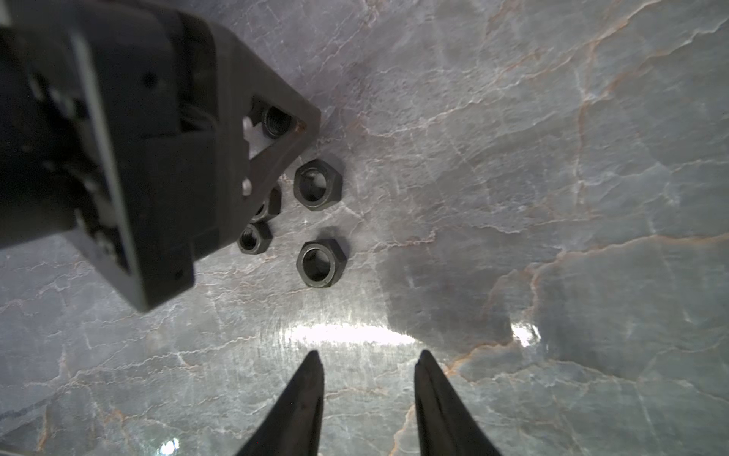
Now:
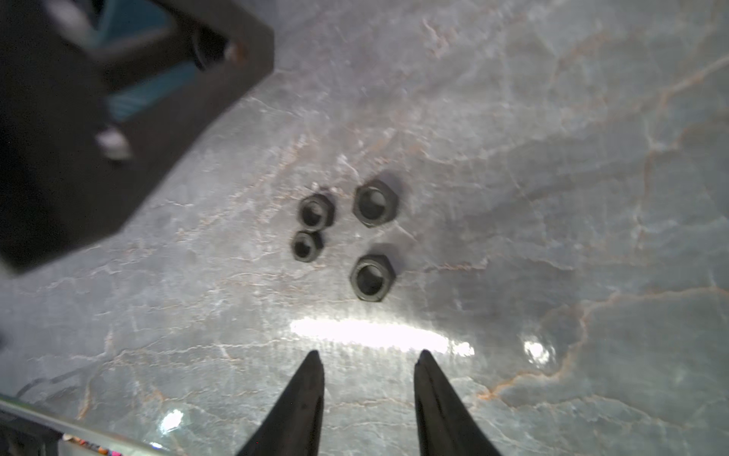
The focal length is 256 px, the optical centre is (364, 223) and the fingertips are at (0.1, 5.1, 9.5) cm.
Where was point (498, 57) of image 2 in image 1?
[429, 21]
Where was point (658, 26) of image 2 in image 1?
out of view
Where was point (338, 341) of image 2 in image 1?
[295, 334]
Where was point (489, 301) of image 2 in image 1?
[441, 274]
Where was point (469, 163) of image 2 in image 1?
[409, 134]
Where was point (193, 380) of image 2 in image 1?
[152, 393]
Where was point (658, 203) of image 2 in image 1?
[595, 155]
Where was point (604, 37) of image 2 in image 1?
out of view
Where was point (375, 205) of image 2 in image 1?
[318, 187]
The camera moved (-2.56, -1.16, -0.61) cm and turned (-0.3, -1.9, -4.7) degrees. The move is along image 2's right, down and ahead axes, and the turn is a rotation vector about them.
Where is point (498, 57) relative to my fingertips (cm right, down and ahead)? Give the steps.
Same point in image 1: (429, 21)
Lens distortion: small
Corrected for the turn = (429, 21) rotated by (0.3, 1.9, 4.7) degrees = (455, 23)
Shift in x = 455 - 498 = -43 px
Pixels from centre = 455 - 364 = 91 px
Depth = (focal length × move right - pixels from centre × move ahead) / shift = (256 × (-2.56) - 91 × (-0.61)) / (-43) = (-655.36 - (-55.51)) / (-43) = -599.85 / (-43) = 14.0 cm
Right of the camera ≈ 7.4 cm
Down from the camera ≈ -8.5 cm
From the fingertips = (right, down, depth) - fingertips = (7.4, -8.5, 14.0) - (0.1, 5.1, 9.5) = (7.3, -13.6, 4.5) cm
Is that point where the fingertips would close? no
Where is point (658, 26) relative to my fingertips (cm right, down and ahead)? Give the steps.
Same point in image 1: out of view, so can't triangulate
Depth by eye ≈ 11.5 cm
Right of the camera ≈ 13.3 cm
Down from the camera ≈ -8.3 cm
From the fingertips = (right, down, depth) - fingertips = (13.3, -8.3, 11.5) - (0.1, 5.1, 9.5) = (13.2, -13.4, 2.0) cm
Is that point where the fingertips would close? no
